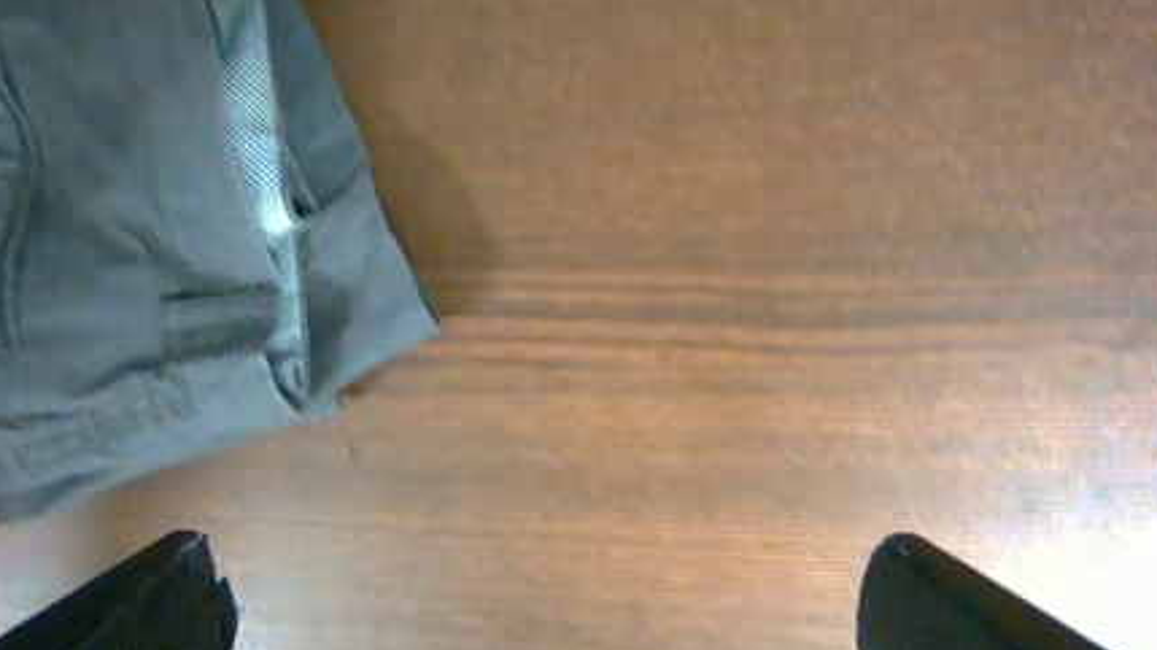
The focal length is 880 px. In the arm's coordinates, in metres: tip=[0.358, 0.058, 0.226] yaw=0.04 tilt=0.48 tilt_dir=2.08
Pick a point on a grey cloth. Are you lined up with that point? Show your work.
Grey cloth: at (95, 279)
Spot straight below the gripper: (688, 353)
Offset right in the image ≈ -0.229 m
Offset up in the image ≈ 0.025 m
Image right, in the arm's axes = (cos(yaw), sin(yaw)) = (cos(0.04), sin(0.04)) = (0.999, 0.040)
Image up, in the arm's axes = (-sin(yaw), cos(yaw)) = (-0.040, 0.999)
Move = offset right · image right + offset up · image up = -0.229 · (0.999, 0.040) + 0.025 · (-0.040, 0.999) = (-0.230, 0.016) m
Target = tip + move = (0.358, 0.058) + (-0.230, 0.016) = (0.128, 0.074) m
Distance to move = √((-0.230)² + 0.016²) = 0.231 m
Lined up (within 0.02 m)? 0.231 ≥ 0.02, so no
